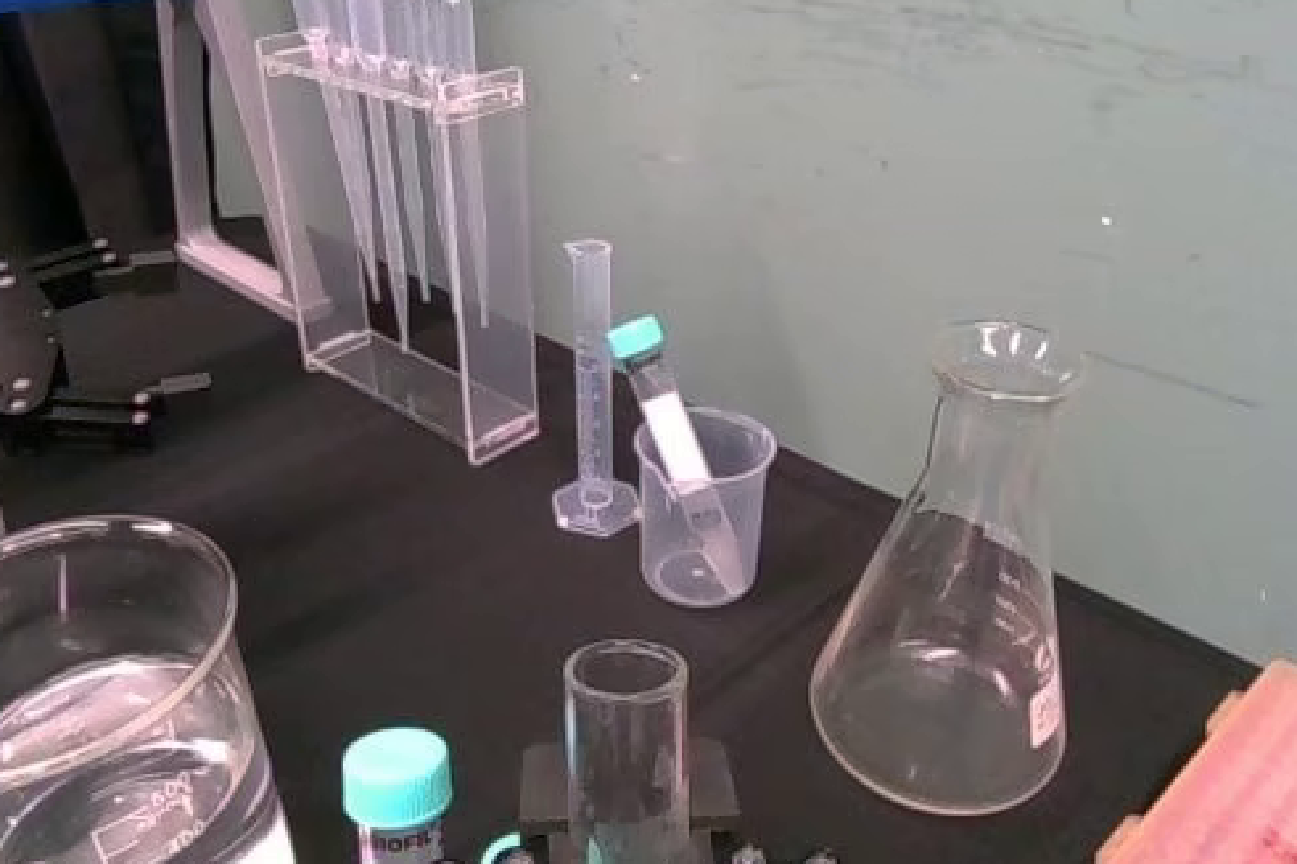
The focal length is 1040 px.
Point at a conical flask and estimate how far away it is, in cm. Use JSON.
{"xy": [936, 683], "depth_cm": 32.2}
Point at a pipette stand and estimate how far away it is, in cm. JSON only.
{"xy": [495, 400], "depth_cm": 51.5}
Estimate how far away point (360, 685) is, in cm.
39.3
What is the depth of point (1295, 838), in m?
0.265
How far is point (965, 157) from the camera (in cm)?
66.0
